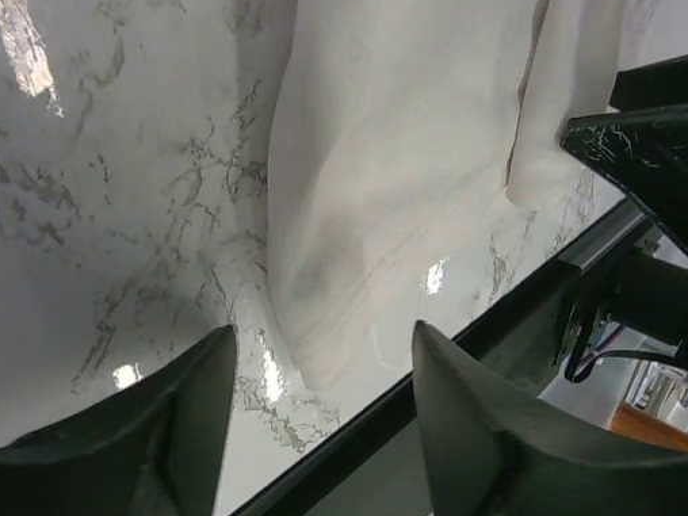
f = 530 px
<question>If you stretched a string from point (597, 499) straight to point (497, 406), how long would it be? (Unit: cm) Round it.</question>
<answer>Roughly 4 centimetres.</answer>
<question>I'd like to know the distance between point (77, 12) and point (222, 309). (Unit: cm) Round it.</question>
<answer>Roughly 8 centimetres.</answer>
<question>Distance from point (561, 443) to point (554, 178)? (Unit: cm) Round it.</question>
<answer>Roughly 20 centimetres.</answer>
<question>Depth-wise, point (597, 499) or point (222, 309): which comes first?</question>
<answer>Point (597, 499).</answer>
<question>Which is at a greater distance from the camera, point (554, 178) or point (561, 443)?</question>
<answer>Point (554, 178).</answer>
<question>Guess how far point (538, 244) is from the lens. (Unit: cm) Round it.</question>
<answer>Roughly 32 centimetres.</answer>
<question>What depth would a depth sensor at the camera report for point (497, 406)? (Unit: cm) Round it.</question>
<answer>Roughly 9 centimetres.</answer>
